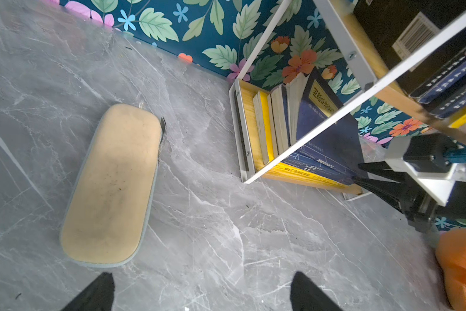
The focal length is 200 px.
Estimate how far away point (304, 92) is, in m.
0.310
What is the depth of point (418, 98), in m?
0.187
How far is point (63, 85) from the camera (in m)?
0.271
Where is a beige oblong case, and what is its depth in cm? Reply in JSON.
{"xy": [106, 217], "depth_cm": 18.4}
